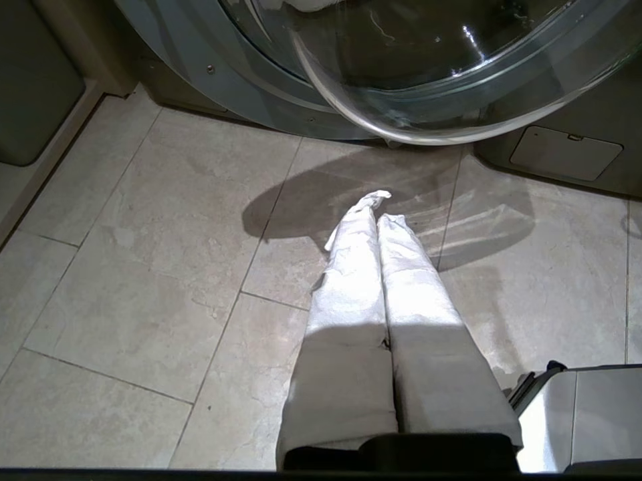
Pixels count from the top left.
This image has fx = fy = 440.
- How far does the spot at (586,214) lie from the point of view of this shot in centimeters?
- About 85.4 centimetres from the camera.
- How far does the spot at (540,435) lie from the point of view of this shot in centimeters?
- About 47.5 centimetres from the camera.
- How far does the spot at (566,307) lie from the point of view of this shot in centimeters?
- About 77.6 centimetres from the camera.
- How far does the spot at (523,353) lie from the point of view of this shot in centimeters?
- About 74.8 centimetres from the camera.
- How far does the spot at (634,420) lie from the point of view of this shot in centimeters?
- About 45.8 centimetres from the camera.
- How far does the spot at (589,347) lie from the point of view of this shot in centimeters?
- About 74.4 centimetres from the camera.
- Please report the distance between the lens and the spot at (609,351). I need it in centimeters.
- Roughly 73.8 centimetres from the viewpoint.
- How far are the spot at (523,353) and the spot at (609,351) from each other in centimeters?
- Close to 15.0 centimetres.
